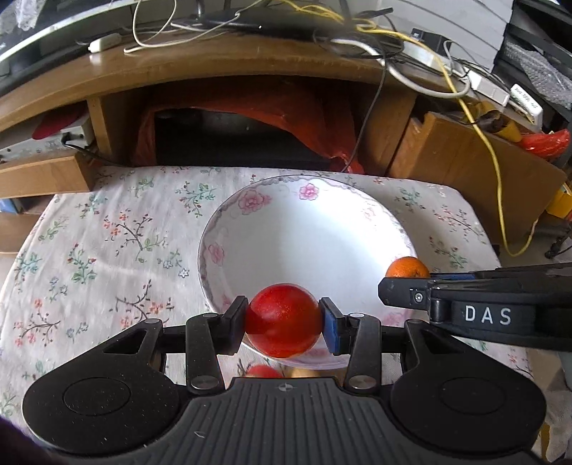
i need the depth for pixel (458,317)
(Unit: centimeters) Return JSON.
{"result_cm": 9.8}
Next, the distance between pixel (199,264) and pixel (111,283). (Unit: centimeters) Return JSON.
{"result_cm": 9.5}
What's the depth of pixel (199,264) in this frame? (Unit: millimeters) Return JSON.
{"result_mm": 192}
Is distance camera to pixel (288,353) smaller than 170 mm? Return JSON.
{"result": true}
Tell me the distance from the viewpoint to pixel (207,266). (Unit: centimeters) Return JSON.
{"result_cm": 19.8}
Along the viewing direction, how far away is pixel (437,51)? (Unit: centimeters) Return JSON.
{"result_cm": 34.7}
